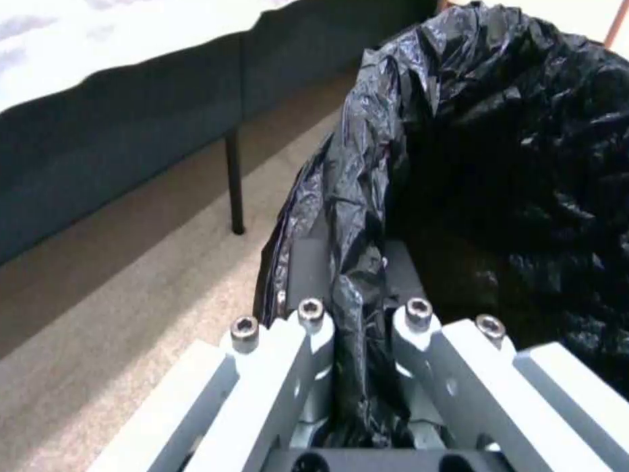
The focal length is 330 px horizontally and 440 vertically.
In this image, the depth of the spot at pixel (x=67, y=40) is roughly 271 mm.
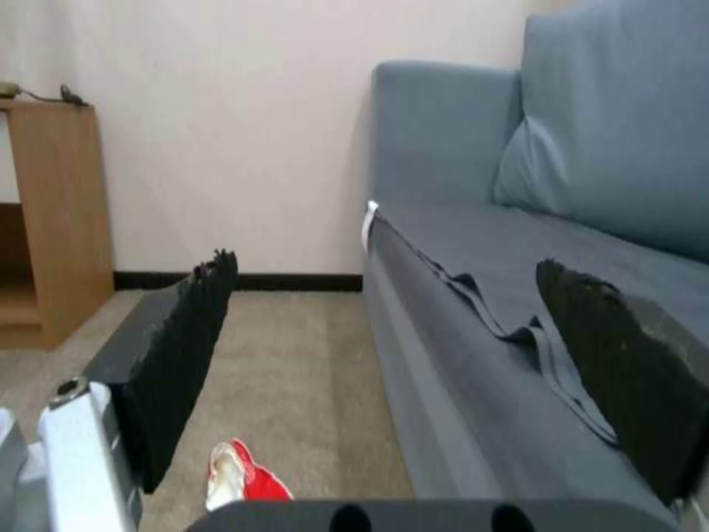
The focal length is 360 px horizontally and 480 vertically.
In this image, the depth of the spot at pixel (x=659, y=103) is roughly 687 mm.
